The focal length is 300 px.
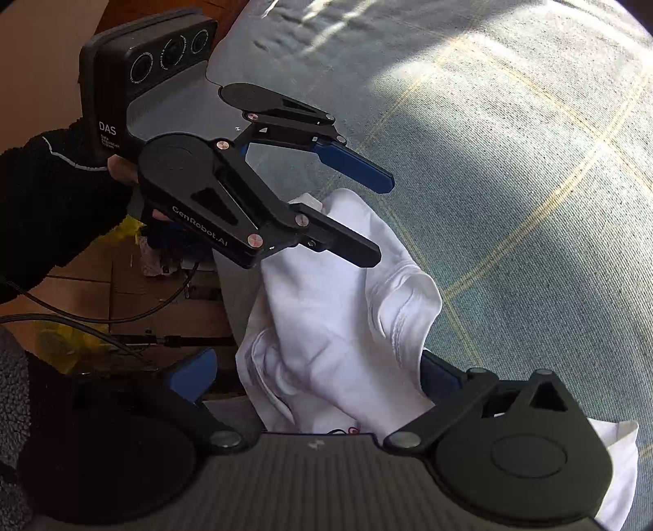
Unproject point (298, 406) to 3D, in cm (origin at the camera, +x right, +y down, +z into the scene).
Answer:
(-1.3, 9.7, 22.3)

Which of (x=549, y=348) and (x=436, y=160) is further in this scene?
(x=436, y=160)

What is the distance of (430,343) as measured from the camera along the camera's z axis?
0.190 meters

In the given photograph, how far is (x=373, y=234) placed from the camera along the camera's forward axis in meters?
0.218

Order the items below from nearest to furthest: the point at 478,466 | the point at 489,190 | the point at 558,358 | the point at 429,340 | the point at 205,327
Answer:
the point at 478,466, the point at 558,358, the point at 489,190, the point at 429,340, the point at 205,327

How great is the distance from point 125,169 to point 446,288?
0.229m

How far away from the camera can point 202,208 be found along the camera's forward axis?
0.134 m

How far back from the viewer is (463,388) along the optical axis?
0.079 meters

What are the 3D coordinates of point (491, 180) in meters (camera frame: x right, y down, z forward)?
(0.113, -0.065, 0.165)

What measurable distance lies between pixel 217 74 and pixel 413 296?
91.7 cm

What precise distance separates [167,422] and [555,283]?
0.186 metres

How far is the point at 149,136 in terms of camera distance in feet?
0.444

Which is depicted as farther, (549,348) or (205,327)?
(205,327)

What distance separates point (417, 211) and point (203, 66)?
0.604 feet

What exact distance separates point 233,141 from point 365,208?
114 millimetres

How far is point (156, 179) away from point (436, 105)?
209 millimetres

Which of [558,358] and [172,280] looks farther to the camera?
[172,280]

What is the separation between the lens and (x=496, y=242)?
16.2cm

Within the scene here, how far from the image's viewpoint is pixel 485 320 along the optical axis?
16.3 centimetres

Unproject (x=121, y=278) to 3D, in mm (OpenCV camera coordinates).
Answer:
(-931, -14, 1240)

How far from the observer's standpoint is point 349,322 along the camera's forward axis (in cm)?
20.1

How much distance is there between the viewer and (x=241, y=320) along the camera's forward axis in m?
0.409

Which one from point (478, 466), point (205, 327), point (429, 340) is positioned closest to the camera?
point (478, 466)
